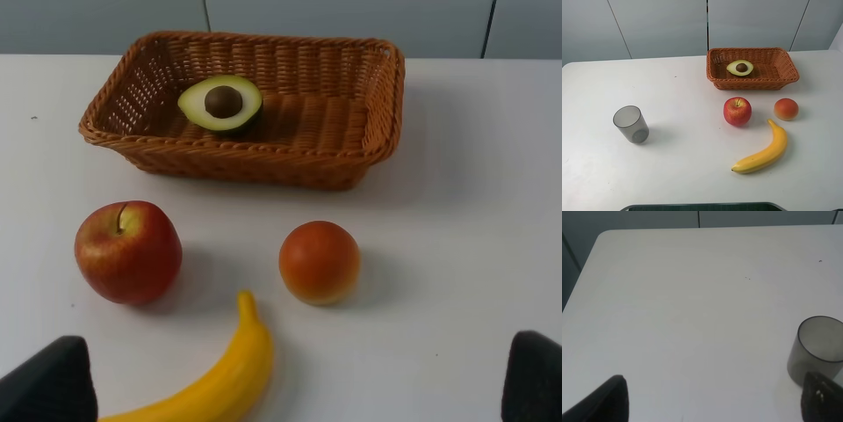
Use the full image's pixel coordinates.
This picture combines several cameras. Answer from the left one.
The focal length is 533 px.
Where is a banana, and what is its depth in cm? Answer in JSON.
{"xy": [215, 377], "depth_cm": 35.9}
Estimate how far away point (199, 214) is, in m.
0.51
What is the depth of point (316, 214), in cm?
50.1
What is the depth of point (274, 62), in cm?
61.4
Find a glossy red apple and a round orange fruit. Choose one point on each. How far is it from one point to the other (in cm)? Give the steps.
Glossy red apple: at (129, 252), depth ≈ 39.4 cm
Round orange fruit: at (320, 261), depth ≈ 40.3 cm
Gap across the image ≈ 14.1 cm
Depth gap = 40.3 − 39.4 = 0.9 cm
Total distance = √(gap across the image² + depth gap²) = √(14.1² + 0.9²) = 14.1 cm
